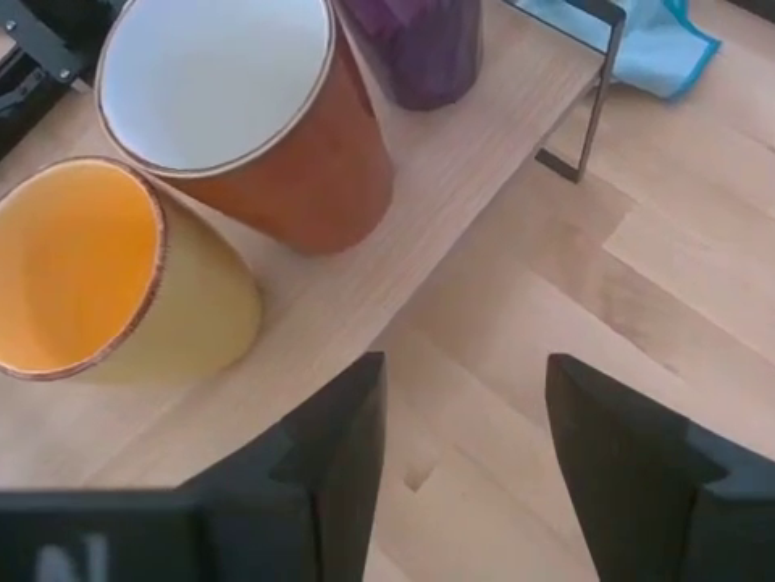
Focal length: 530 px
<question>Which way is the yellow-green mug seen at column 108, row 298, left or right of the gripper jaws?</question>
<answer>Left</answer>
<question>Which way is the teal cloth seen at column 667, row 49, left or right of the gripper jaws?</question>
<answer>Right</answer>
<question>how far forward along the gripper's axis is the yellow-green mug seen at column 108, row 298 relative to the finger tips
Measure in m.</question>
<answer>0.13 m</answer>
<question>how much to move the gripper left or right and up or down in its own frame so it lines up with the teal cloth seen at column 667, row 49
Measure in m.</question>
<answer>Right 0.18 m / up 0.09 m</answer>
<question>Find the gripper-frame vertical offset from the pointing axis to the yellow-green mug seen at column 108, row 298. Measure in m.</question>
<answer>Down 0.03 m</answer>
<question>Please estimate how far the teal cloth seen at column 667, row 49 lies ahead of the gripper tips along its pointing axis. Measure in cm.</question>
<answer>37 cm</answer>
